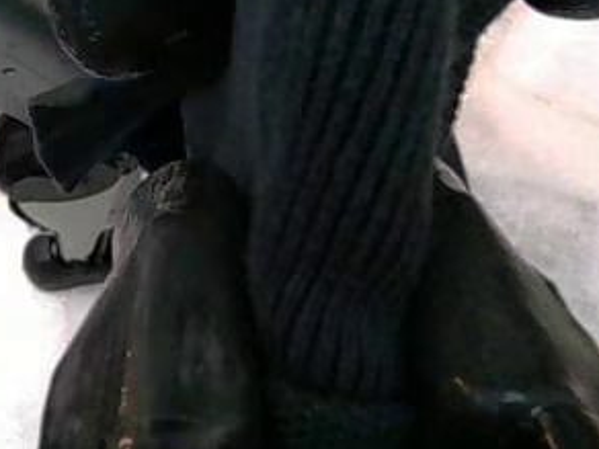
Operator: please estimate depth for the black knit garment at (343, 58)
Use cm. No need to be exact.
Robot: ~6 centimeters
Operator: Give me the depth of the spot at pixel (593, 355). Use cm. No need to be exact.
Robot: ~7 centimeters
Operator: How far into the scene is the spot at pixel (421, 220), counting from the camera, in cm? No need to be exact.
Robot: ~6 centimeters
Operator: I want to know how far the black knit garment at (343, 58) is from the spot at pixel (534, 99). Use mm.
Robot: ~861 millimeters
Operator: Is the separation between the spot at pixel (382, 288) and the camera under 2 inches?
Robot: No
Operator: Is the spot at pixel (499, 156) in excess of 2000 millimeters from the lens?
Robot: No
